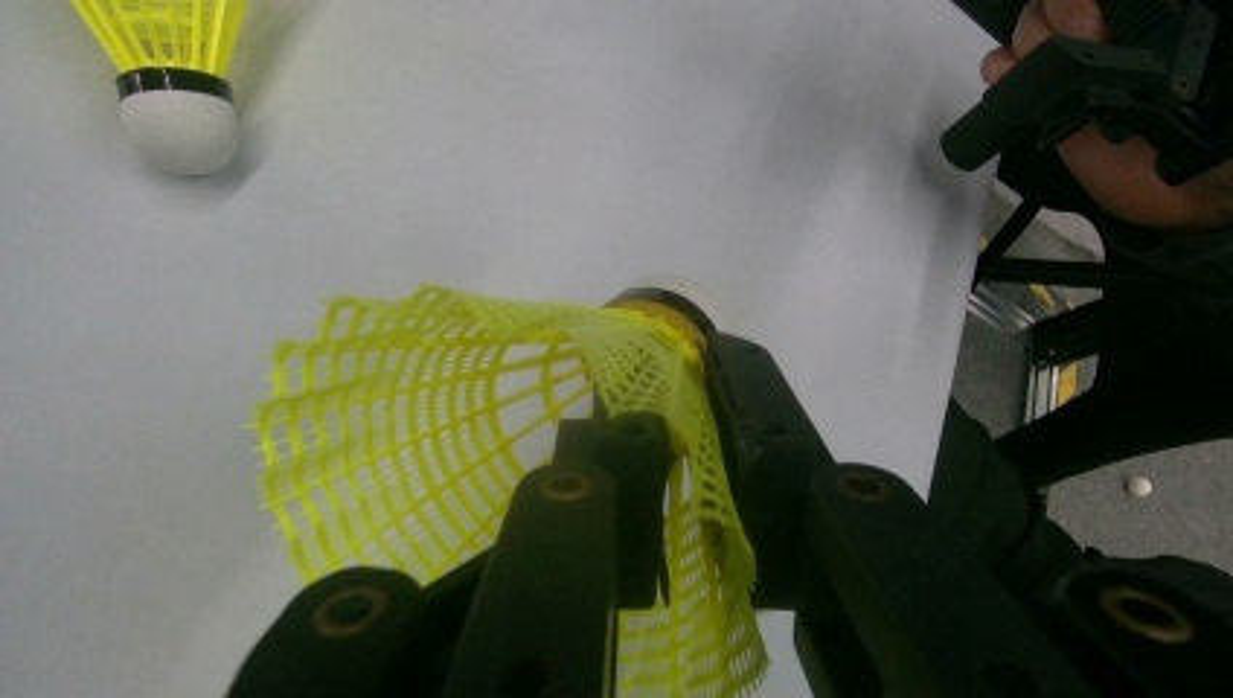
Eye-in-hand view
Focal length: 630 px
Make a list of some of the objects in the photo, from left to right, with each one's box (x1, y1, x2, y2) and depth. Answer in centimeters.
1. small white ball: [119, 90, 238, 174], 16.6 cm
2. black chair: [974, 143, 1233, 486], 41.3 cm
3. small white ball: [1125, 477, 1152, 497], 134.4 cm

